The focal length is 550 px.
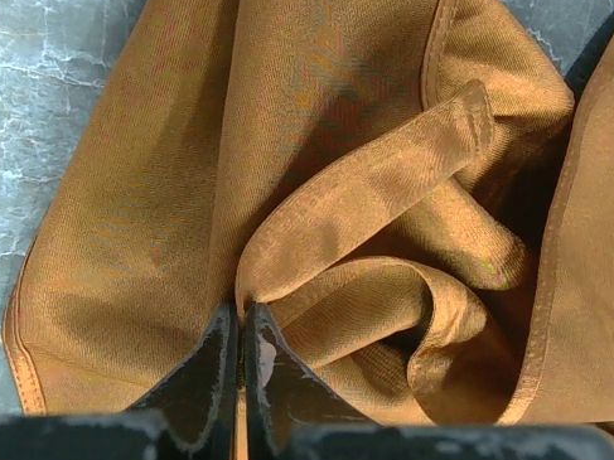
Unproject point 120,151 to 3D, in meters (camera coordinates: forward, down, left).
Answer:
(0.157, -0.023, 0.056)

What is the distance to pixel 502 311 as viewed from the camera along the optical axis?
21.6cm

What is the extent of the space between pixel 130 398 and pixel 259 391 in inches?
4.95

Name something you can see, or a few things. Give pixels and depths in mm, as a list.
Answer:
- napkin [312,197]: 152 mm

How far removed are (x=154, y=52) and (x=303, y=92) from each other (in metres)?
0.043

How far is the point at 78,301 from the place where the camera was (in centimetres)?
17.0

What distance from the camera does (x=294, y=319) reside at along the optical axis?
183 millimetres

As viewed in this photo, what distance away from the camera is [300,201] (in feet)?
0.497

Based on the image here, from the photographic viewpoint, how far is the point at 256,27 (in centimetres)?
14.4

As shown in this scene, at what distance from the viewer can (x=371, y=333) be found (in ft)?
0.613

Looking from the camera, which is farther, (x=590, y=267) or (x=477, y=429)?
(x=590, y=267)

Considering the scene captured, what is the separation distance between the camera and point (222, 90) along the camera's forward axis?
6.38 inches

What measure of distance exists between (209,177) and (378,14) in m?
0.069

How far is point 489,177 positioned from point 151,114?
12.8 cm

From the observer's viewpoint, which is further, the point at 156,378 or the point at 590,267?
the point at 590,267

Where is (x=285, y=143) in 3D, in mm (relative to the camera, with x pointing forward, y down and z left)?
(154, -24, 7)

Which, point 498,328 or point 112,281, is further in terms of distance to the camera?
point 498,328

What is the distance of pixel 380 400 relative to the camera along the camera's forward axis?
20.7cm
